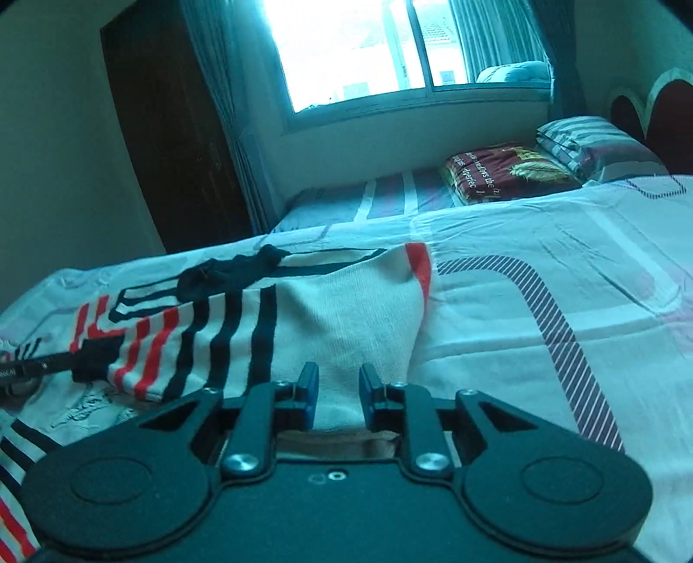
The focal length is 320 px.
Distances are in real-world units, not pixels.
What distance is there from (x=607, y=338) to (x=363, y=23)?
6.478 ft

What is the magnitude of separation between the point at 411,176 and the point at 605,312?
157.9 centimetres

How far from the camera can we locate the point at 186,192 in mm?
1882

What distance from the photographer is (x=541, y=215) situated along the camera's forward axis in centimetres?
31.8

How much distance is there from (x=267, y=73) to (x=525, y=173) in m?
1.439

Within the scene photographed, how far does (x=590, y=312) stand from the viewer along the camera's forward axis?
182 millimetres

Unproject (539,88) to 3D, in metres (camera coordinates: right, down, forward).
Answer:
(1.155, -1.208, 1.288)

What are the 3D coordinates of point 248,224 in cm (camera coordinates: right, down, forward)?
(-57.5, -45.7, 194.0)

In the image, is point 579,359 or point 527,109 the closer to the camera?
point 579,359

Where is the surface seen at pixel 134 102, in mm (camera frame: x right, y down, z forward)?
(-1391, -1323, 1546)

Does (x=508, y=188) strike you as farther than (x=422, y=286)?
Yes

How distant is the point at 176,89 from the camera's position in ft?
4.925

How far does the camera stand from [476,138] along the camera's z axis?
1511 millimetres

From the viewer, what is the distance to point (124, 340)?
0.291 metres

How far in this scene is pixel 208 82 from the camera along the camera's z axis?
4.532 ft

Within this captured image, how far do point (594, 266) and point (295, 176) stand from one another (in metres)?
1.753

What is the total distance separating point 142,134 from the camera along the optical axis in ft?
5.494

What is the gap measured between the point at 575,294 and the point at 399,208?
1.106 metres

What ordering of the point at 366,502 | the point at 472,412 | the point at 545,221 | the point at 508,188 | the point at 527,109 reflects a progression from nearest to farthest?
1. the point at 366,502
2. the point at 472,412
3. the point at 545,221
4. the point at 508,188
5. the point at 527,109

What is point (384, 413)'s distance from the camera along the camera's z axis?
9.4cm

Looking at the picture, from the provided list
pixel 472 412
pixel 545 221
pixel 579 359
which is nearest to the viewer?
pixel 472 412

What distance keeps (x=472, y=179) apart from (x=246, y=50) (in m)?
1.423

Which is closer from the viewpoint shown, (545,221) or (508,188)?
(545,221)
